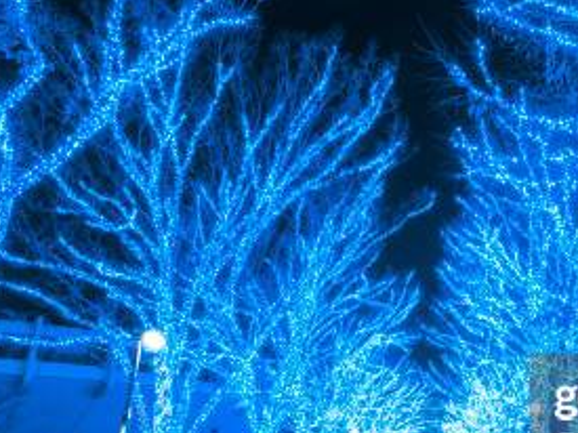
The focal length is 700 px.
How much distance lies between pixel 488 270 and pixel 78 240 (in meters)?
13.6

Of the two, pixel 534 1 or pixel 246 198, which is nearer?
pixel 534 1

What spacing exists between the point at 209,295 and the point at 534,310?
9.67m

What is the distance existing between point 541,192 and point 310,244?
8.99 meters

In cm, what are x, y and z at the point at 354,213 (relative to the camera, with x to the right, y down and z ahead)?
(194, -8, 2051)

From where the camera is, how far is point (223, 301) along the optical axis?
801 inches

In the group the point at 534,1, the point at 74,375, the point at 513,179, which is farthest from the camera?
the point at 74,375

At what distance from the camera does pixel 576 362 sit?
1978 cm

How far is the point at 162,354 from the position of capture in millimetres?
17432

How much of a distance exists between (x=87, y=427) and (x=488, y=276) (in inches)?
1273

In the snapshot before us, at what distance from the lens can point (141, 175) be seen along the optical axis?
1598 cm

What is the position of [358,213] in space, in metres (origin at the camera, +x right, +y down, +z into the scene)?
(2.06, -0.08, 20.52)

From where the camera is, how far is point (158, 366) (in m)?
17.6

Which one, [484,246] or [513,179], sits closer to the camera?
[513,179]

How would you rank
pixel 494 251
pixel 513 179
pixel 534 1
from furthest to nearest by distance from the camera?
pixel 494 251 > pixel 513 179 > pixel 534 1

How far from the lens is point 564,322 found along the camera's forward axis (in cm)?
2060

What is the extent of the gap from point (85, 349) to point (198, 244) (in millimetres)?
29922

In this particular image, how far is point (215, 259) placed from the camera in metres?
17.2

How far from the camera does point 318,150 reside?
15.9 metres

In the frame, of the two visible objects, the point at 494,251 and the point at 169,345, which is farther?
the point at 494,251

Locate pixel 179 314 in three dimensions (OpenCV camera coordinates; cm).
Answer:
(-252, 237, 1742)

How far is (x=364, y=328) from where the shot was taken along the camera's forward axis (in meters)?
31.1

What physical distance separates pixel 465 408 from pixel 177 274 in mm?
39464
